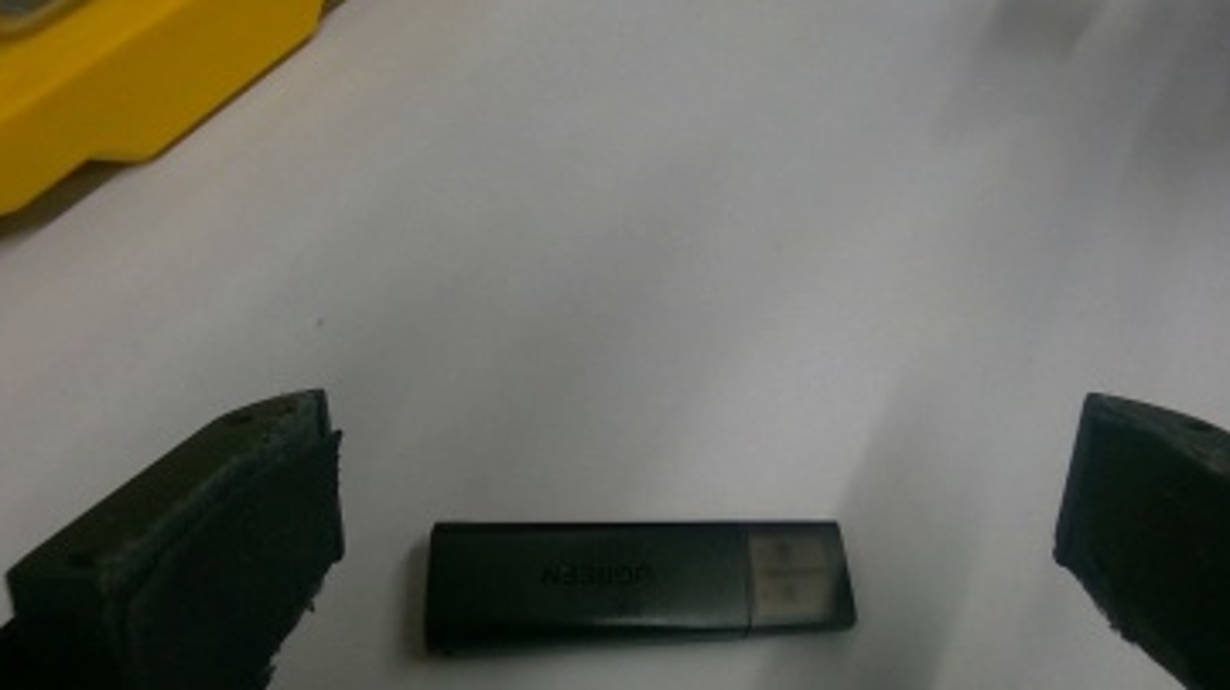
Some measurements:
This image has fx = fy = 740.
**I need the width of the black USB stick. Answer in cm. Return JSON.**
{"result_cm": 1.7}

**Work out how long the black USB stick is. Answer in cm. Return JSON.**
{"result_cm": 6.2}

